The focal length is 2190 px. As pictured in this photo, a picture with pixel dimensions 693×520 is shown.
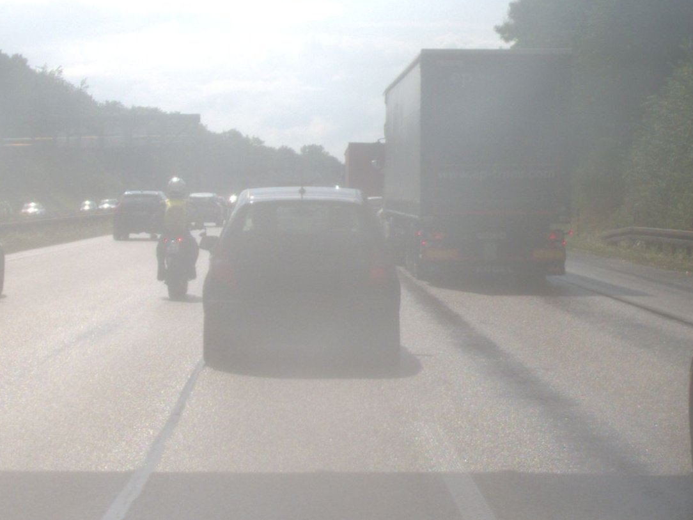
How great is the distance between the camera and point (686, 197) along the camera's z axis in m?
66.2

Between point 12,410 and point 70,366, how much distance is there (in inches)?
139

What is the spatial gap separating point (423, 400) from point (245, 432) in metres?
2.46

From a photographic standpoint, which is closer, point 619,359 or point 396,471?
point 396,471

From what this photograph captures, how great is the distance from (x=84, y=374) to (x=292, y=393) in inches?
88.9

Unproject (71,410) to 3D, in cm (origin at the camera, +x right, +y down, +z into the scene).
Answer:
(-197, 107, 1578)

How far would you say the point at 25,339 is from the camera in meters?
22.4

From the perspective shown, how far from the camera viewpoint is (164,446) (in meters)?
13.3

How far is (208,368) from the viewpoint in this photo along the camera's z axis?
18.3 m

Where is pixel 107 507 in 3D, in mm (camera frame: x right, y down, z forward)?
(-1156, 1190, 10633)

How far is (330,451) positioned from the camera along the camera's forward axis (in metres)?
12.7

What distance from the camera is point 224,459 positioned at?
41.4 feet

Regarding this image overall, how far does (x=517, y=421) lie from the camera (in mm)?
14496

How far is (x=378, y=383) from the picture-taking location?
17691mm

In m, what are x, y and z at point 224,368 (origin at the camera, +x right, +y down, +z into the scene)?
(-1.05, 0.92, 18.79)

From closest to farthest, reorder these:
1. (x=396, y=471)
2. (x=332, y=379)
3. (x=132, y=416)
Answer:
(x=396, y=471)
(x=132, y=416)
(x=332, y=379)

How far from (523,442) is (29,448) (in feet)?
9.91

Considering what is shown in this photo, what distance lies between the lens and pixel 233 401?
16025 millimetres

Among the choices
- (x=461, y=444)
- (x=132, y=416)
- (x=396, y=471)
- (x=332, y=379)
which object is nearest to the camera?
(x=396, y=471)

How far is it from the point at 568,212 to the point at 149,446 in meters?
24.0

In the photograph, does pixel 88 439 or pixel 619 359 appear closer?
pixel 88 439

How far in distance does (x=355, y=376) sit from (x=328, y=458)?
19.7 feet
